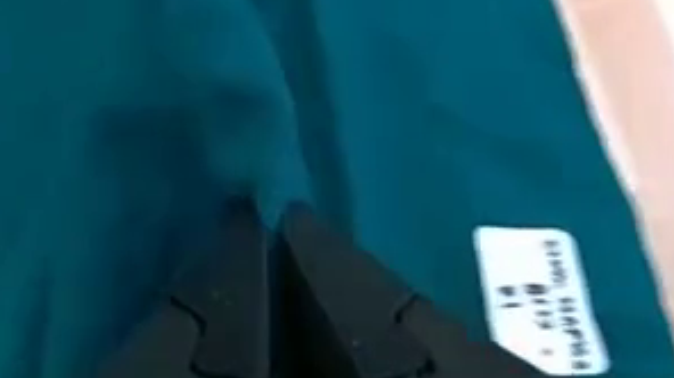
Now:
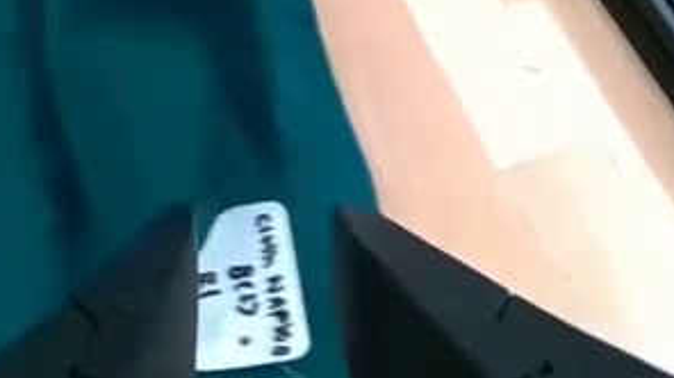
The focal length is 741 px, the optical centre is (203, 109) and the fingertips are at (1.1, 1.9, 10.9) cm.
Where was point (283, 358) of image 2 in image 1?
[584, 372]
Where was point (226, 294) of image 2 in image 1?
[525, 308]
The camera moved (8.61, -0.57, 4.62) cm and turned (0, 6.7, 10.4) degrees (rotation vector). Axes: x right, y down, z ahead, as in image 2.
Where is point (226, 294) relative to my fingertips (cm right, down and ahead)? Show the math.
Match in image 1: (525, 308)
Lens distortion: small
With the camera's turn undone = (525, 308) rotated by (0, -6.7, -10.4) degrees = (456, 248)
Parallax in x = 456 − 226 = 230 px
Pixels from centre = 456 − 203 = 253 px
Depth = (focal length × move right − pixels from centre × move ahead) ÷ parallax = (741 × 8.61 − 253 × 4.62) ÷ 230 = (6380.01 − 1168.86) ÷ 230 = 5211.15 ÷ 230 = 22.7 cm
Right of the camera = (x − centre x) × depth ÷ focal length = (226 − 203) × 22.7 ÷ 741 = 0.7 cm
Down from the camera = (y − centre y) × depth ÷ focal length = (294 − 109) × 22.7 ÷ 741 = 5.7 cm
Offset = (right, down, depth) − fingertips = (0.7, 5.7, 22.7) − (1.1, 1.9, 10.9) = (-0.4, 3.8, 11.8) cm
Between the fingers? no
